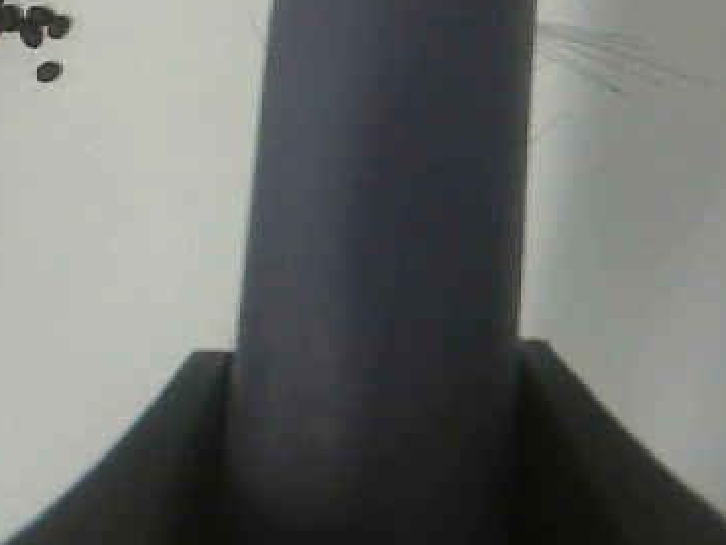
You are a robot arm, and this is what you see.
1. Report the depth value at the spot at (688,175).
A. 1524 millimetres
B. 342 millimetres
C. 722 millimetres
B.
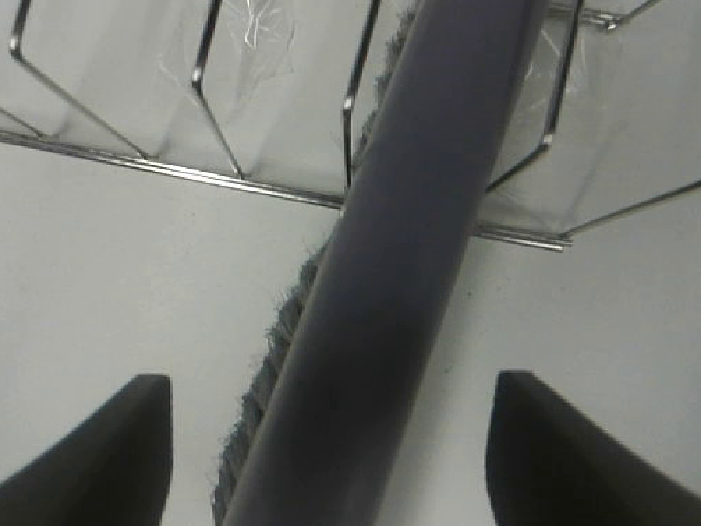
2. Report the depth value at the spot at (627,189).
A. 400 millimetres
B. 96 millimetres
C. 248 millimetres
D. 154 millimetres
C.
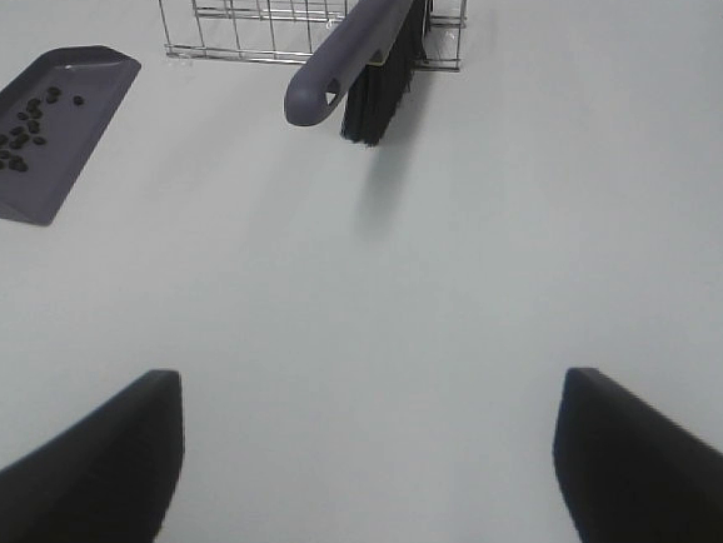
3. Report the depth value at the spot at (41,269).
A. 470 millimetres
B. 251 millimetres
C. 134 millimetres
A.
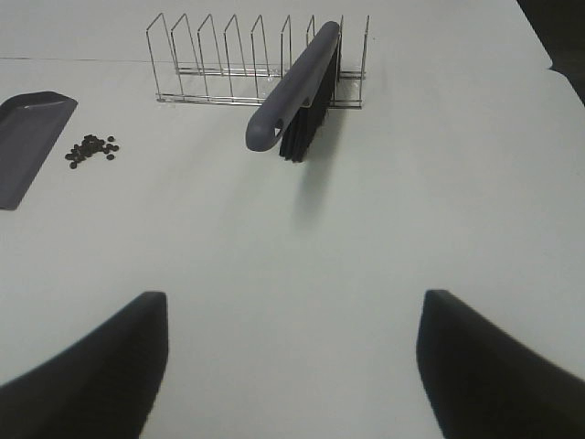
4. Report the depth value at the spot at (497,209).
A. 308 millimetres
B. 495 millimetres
B.
